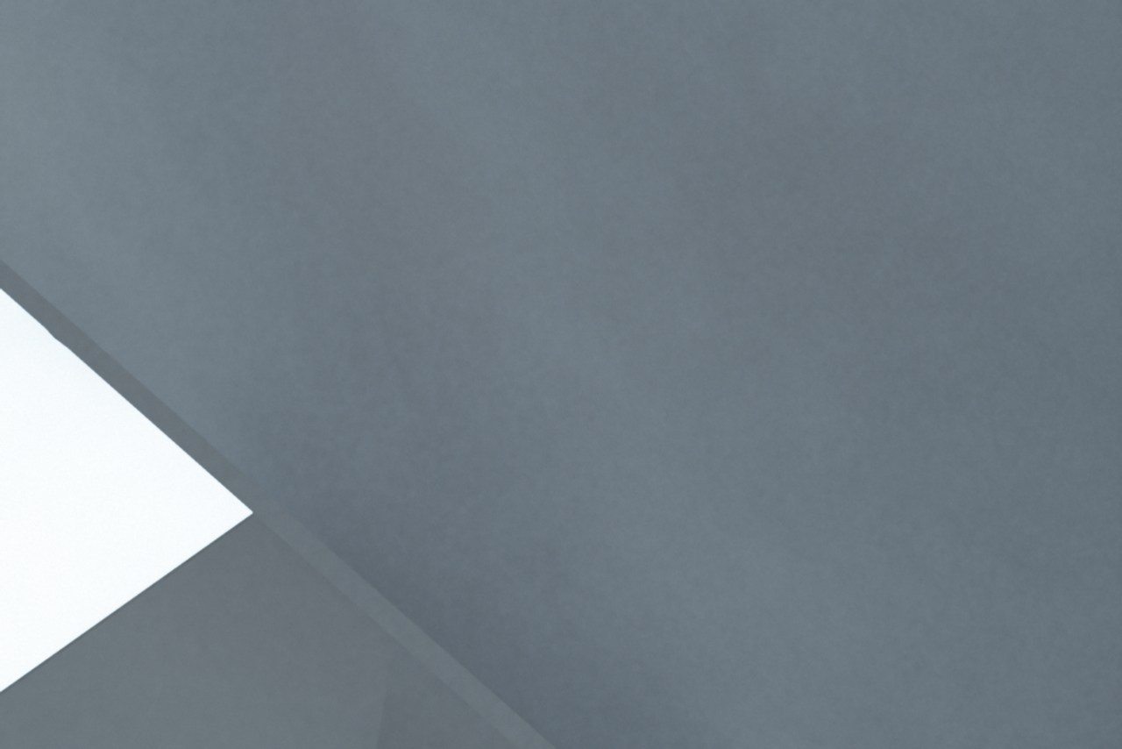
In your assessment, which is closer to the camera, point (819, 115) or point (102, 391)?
point (819, 115)

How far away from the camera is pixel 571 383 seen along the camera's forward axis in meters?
0.567

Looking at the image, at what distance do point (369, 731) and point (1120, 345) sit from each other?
0.331m

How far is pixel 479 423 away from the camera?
596 millimetres

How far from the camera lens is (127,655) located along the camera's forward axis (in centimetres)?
75.7

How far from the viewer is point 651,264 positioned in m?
0.532

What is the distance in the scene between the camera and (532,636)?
2.042 feet

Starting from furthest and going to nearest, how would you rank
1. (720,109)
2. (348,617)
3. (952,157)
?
(348,617) → (720,109) → (952,157)

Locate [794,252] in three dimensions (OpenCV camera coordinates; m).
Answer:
(0.037, -0.020, 0.503)

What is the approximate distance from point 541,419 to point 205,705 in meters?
0.202

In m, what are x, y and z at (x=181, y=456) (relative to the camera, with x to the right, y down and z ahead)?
(-0.098, 0.021, 0.810)

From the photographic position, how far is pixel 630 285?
0.539 meters

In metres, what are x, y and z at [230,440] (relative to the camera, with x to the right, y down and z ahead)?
(-0.070, 0.014, 0.669)

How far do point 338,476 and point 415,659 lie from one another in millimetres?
58

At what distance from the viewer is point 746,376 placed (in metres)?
0.529

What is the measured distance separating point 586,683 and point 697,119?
153mm

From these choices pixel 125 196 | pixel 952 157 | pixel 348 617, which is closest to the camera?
pixel 952 157

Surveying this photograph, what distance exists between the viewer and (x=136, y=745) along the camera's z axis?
0.741m

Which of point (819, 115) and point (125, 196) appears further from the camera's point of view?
point (125, 196)

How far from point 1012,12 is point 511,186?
0.130 metres

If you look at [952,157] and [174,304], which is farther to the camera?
[174,304]

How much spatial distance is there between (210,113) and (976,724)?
0.626ft

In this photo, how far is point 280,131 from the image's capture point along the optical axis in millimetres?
593
